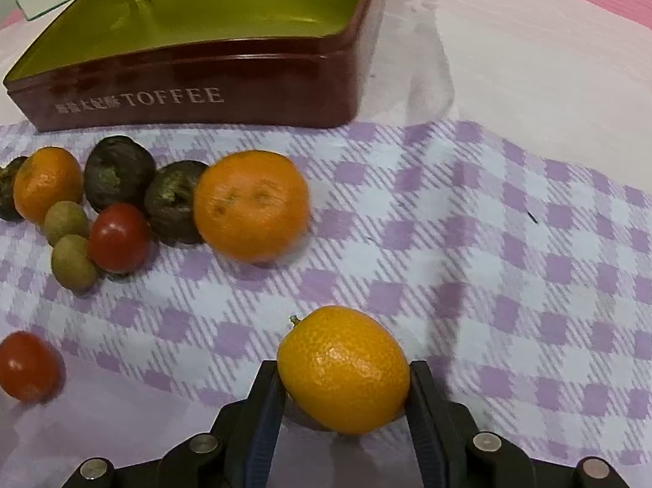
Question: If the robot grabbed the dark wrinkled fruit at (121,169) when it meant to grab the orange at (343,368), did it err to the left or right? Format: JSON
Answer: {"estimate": "left"}

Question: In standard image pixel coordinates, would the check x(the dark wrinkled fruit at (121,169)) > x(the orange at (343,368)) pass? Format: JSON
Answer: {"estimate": "no"}

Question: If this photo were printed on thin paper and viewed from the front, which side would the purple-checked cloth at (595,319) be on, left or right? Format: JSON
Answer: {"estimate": "right"}

